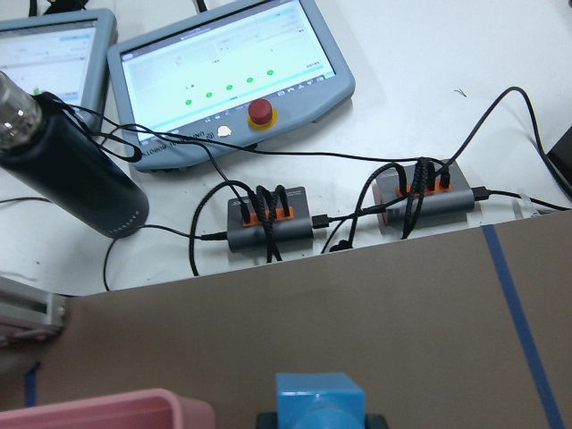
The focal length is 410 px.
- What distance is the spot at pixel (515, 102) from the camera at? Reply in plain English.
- Somewhere near 0.517 m.
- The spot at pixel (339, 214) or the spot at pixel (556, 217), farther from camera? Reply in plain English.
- I'd go with the spot at pixel (339, 214).
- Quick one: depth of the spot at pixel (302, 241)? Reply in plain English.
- Depth: 0.457 m.
